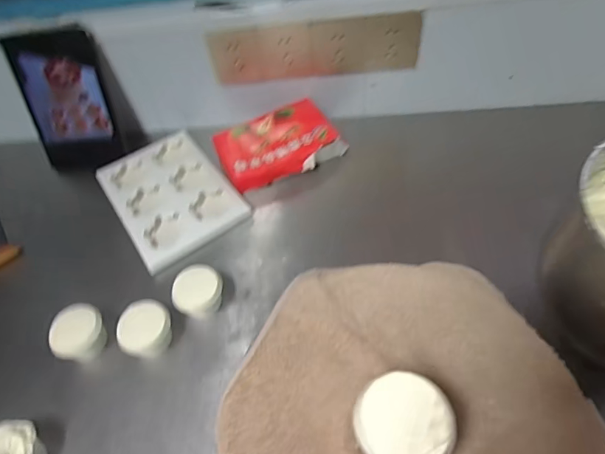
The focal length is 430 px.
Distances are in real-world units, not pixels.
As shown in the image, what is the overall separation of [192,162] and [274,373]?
452 millimetres

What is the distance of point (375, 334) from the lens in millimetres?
407

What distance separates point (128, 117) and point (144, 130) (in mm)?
48

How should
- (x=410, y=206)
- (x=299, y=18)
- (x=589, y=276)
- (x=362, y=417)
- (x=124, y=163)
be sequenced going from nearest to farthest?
(x=362, y=417)
(x=589, y=276)
(x=299, y=18)
(x=124, y=163)
(x=410, y=206)

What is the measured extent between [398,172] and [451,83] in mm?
196

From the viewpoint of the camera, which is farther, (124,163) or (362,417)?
(124,163)

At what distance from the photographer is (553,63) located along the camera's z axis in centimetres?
74.9

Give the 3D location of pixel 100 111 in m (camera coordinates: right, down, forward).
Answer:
(-0.345, -0.196, 0.711)

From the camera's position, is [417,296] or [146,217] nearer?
[417,296]

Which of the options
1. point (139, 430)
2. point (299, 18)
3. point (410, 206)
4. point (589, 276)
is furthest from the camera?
point (410, 206)

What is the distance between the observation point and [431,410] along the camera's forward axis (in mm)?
290

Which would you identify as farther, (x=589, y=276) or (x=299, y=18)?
(x=299, y=18)

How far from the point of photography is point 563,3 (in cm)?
68.0

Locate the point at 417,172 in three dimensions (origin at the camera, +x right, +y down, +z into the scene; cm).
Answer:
(23.2, -11.0, 87.3)

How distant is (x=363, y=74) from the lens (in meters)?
0.732

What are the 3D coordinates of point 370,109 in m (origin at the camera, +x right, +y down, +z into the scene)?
(0.123, -0.215, 0.786)

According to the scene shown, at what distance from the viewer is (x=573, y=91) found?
2.572ft

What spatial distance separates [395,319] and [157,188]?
46.1cm

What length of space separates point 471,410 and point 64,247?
32.45 inches

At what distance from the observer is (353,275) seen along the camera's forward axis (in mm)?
456

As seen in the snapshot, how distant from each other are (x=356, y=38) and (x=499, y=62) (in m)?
0.250

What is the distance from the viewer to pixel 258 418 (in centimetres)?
37.0

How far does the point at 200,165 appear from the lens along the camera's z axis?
0.727m
